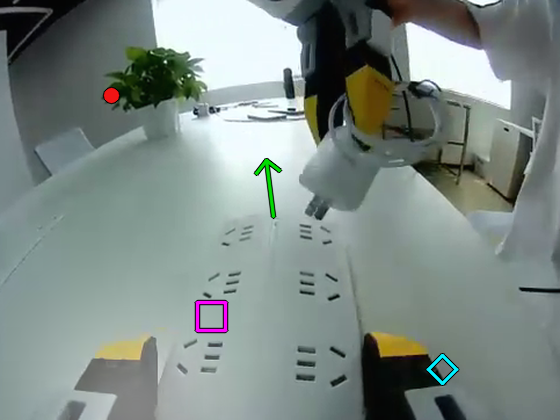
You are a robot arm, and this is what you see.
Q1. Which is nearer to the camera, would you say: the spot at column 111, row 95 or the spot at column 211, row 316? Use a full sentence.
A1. Of the spot at column 211, row 316 and the spot at column 111, row 95, the one nearer the lens is the spot at column 211, row 316.

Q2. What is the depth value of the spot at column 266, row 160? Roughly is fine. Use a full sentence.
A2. The spot at column 266, row 160 has a depth from the camera of 39 centimeters.

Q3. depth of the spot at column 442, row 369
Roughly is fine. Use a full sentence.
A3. The distance from the camera to the spot at column 442, row 369 comes out to 9 centimeters.

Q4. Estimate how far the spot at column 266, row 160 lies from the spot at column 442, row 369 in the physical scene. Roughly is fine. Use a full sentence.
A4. Measured in 3D, the distance from the spot at column 442, row 369 to the spot at column 266, row 160 is 36 centimeters.

